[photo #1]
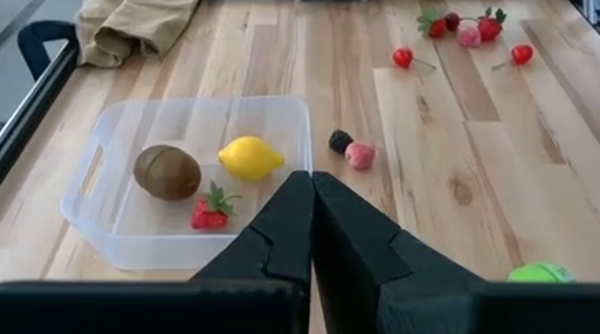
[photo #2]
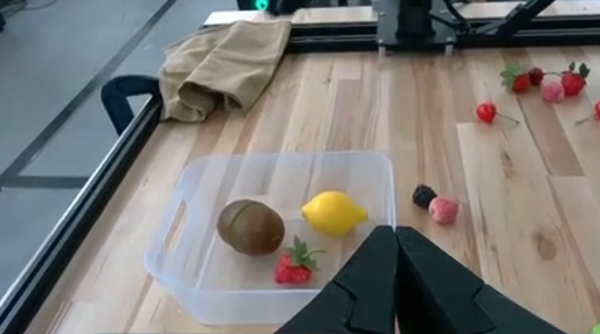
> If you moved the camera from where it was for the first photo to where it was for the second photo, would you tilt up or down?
up
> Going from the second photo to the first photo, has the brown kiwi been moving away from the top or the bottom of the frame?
the bottom
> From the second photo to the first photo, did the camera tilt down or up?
down
